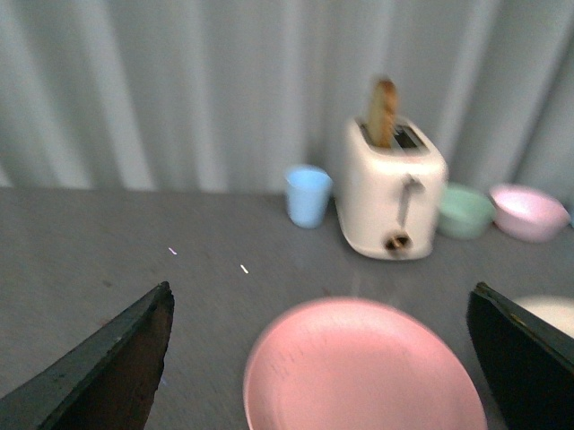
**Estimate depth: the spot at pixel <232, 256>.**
Estimated at 561 millimeters.

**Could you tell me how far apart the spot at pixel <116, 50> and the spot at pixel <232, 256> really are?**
Close to 399 millimeters.

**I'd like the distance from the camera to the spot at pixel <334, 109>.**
667 millimeters or so.

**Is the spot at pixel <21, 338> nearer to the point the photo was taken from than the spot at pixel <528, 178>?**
Yes

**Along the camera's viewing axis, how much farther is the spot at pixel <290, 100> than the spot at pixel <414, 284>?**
The gap is 118 millimeters.

